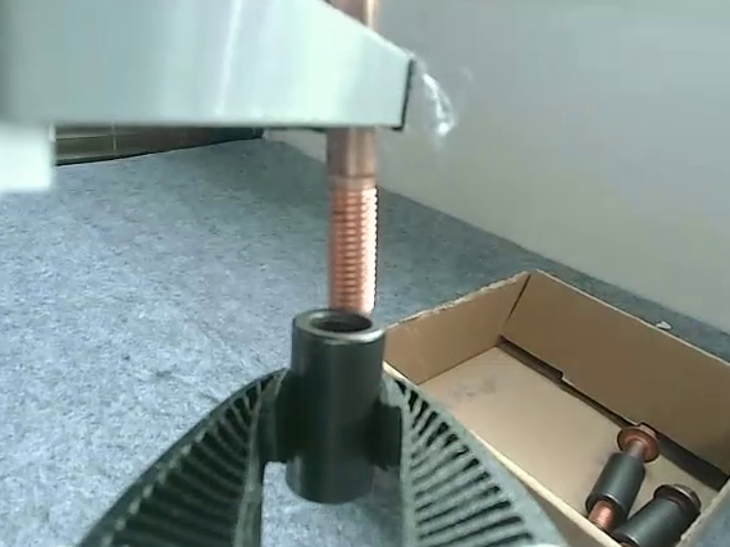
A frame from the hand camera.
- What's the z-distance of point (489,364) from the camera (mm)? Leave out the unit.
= 359
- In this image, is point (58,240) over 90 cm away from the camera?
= No.
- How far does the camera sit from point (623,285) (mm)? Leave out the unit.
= 475
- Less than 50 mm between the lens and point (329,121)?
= No.
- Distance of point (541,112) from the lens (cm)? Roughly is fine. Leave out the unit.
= 49
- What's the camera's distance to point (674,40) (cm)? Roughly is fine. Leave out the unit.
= 40
